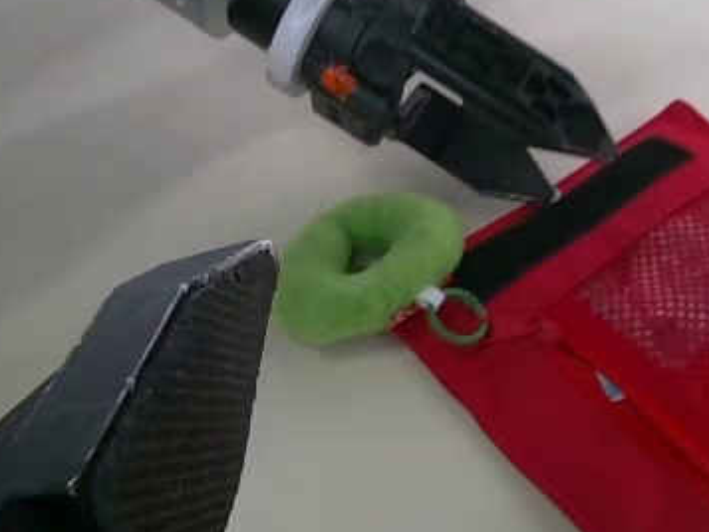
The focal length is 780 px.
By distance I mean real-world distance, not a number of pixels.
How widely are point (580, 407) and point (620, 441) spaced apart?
1.7 centimetres

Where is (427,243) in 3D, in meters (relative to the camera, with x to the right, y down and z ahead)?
(0.027, -0.009, 0.285)

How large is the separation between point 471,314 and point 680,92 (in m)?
0.166

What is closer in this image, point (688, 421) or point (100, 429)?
point (100, 429)

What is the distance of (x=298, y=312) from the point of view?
28.3 centimetres

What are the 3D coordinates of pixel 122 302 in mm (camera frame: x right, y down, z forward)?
(-22, 3, 79)

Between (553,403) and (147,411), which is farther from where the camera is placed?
(553,403)

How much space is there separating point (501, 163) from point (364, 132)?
61 millimetres

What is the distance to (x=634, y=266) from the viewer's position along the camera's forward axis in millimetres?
294

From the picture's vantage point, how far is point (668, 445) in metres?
0.251

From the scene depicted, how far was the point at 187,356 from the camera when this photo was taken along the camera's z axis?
76 mm

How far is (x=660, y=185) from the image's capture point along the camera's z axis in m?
0.317

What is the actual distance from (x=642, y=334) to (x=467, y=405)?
0.070 meters

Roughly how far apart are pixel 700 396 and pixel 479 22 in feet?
0.496

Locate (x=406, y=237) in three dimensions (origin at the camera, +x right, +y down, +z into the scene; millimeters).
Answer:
(19, -11, 289)

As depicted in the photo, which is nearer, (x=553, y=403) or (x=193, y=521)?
(x=193, y=521)

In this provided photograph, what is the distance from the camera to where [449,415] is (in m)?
0.278

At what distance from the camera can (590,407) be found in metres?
0.263

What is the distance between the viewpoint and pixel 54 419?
0.065m

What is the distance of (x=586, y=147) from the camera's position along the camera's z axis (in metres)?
0.282

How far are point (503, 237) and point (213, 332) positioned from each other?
0.237m
